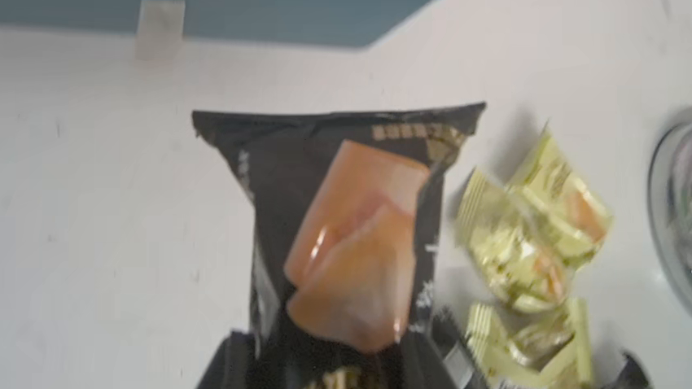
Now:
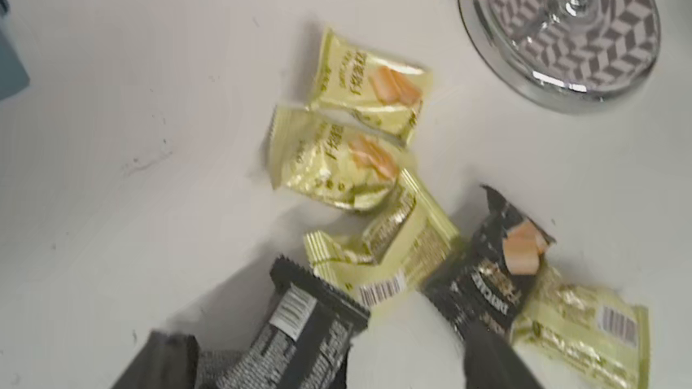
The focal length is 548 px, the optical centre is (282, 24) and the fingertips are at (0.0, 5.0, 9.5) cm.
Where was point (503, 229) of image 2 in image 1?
out of view
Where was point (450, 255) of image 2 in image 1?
out of view
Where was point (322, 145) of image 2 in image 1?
[516, 232]
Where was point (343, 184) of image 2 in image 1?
[511, 274]
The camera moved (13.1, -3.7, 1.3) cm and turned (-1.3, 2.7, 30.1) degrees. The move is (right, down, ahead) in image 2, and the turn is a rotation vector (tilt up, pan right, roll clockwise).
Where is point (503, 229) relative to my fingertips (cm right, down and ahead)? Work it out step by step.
In image 1: out of view, so can't triangulate
Depth by eye ≈ 30.2 cm
Right of the camera ≈ 12.1 cm
Down from the camera ≈ 10.6 cm
Offset = (right, down, depth) − fingertips = (12.1, 10.6, 30.2) − (0.0, 5.0, 9.5) = (12.1, 5.6, 20.7) cm
If I closed now, would that point be between the fingertips? no
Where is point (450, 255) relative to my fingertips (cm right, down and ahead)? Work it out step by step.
In image 1: out of view, so can't triangulate
Depth by eye ≈ 30.3 cm
Right of the camera ≈ 9.2 cm
Down from the camera ≈ 11.9 cm
Offset = (right, down, depth) − fingertips = (9.2, 11.9, 30.3) − (0.0, 5.0, 9.5) = (9.2, 6.9, 20.8) cm
If I closed now, would that point be between the fingertips? no
